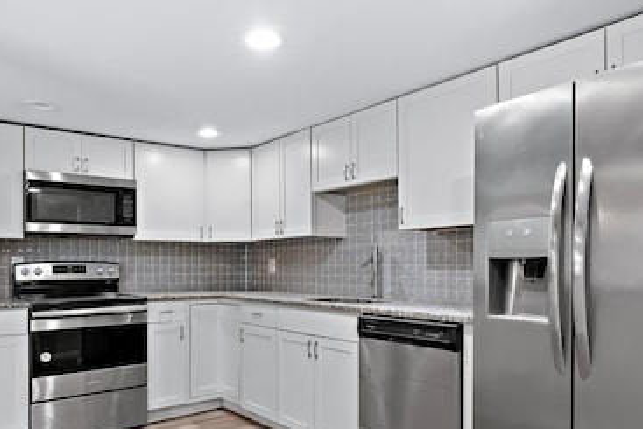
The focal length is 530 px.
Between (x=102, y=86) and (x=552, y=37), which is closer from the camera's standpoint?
(x=552, y=37)

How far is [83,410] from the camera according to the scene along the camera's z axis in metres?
3.36

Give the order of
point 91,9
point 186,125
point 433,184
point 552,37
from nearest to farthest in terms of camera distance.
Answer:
point 91,9
point 552,37
point 433,184
point 186,125

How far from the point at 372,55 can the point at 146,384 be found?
2706mm

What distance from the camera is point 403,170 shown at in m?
3.25

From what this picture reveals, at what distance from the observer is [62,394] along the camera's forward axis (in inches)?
129

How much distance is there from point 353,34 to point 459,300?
1637 mm

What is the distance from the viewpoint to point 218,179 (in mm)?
4646

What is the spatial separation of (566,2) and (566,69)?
360 mm

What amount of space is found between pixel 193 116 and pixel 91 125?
0.80 m

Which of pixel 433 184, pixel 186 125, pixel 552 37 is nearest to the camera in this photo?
pixel 552 37

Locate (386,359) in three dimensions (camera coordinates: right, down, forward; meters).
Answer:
(0.34, 0.78, 2.79)

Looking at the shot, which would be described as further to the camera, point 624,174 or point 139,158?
point 139,158

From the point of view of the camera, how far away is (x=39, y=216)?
3626 millimetres

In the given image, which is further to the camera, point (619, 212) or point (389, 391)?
point (389, 391)

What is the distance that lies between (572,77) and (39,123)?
131 inches

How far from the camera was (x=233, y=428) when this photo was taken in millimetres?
3684

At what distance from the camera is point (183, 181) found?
450 cm

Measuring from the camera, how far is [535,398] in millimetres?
2007

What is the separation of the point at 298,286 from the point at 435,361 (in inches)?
82.9

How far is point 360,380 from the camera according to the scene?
294 centimetres

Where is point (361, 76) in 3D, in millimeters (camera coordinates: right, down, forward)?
(206, -739, 3032)

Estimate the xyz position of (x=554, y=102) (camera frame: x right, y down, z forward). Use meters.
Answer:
(0.84, -0.40, 2.09)
